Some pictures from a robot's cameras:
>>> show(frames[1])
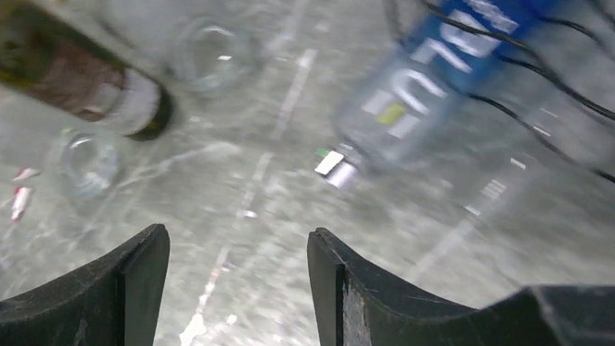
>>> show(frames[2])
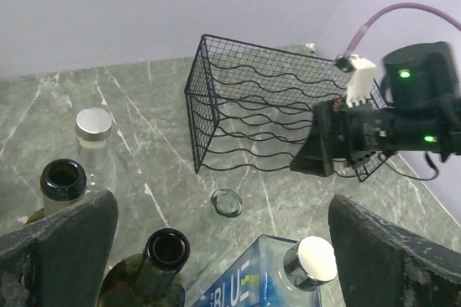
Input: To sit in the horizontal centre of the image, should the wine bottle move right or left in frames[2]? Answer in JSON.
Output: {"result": "right"}
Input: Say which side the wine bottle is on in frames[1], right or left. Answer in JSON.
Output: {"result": "left"}
